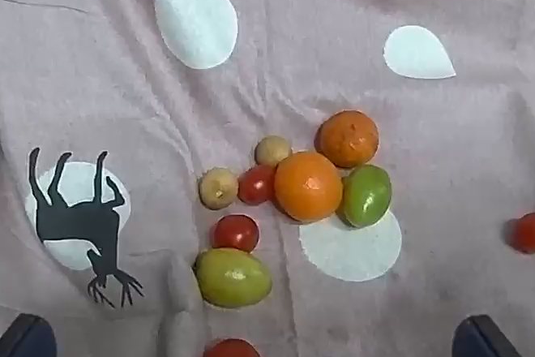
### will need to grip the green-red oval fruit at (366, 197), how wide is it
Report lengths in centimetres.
3.3 centimetres

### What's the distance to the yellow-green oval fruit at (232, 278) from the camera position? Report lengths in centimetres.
27.7 centimetres

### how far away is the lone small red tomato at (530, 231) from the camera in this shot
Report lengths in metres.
0.297 metres

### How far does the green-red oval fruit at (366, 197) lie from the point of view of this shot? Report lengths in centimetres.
31.5 centimetres

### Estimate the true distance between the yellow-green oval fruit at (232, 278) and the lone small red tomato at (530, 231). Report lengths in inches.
7.8 inches

